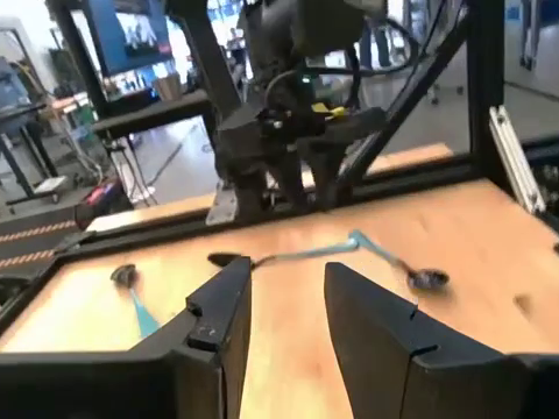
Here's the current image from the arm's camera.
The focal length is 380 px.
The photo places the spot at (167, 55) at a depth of 56.6 inches.
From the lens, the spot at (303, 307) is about 16.7 inches away.
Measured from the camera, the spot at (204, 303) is 2.9 inches away.
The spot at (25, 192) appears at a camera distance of 154.6 inches.
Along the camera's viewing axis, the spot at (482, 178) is 22.8 inches out.
